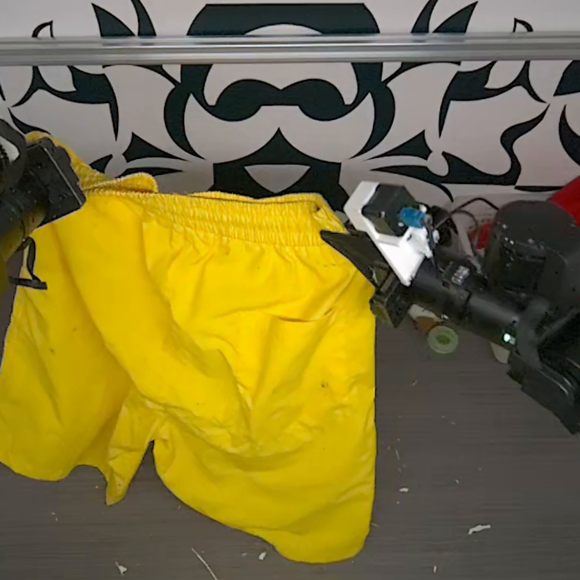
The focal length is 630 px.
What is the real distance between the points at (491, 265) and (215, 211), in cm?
27.3
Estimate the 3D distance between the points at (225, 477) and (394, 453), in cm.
29.2
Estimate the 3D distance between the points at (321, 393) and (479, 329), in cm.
22.6
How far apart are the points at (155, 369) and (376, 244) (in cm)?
33.9
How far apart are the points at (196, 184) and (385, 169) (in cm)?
35.0
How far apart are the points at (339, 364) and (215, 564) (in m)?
0.362
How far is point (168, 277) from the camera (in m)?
0.683
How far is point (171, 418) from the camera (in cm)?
76.4
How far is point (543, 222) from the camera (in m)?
0.449
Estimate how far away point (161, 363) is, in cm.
74.6
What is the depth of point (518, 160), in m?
1.149
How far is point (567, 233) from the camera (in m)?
0.439
